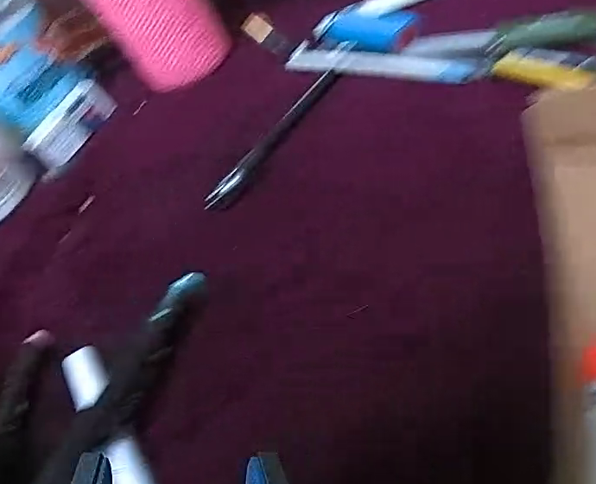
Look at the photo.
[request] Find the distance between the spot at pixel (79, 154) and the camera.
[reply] roughly 0.439 m
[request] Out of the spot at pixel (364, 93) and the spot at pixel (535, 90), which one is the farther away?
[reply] the spot at pixel (364, 93)
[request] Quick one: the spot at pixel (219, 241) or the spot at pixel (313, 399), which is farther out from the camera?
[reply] the spot at pixel (219, 241)
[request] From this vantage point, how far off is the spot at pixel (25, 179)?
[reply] roughly 0.430 m
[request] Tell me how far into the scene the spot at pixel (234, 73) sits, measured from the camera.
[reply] roughly 0.420 m
